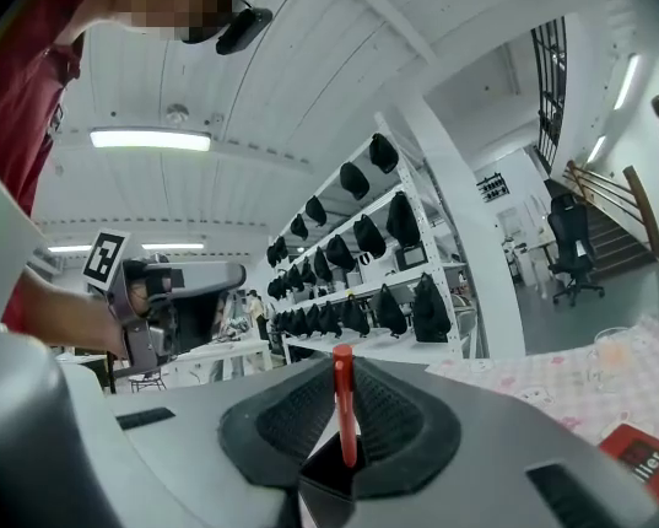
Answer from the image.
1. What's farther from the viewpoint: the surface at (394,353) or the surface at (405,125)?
surface at (405,125)
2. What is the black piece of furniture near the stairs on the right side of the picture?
An office chair
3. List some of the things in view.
Gripper, red stick-like object, shelves, black caps, chair, stairs, ceiling lights, pink checked cloth
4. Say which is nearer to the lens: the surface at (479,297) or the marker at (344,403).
marker at (344,403)
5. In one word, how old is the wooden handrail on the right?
Unknown
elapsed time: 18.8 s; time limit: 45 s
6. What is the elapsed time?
18.8 s
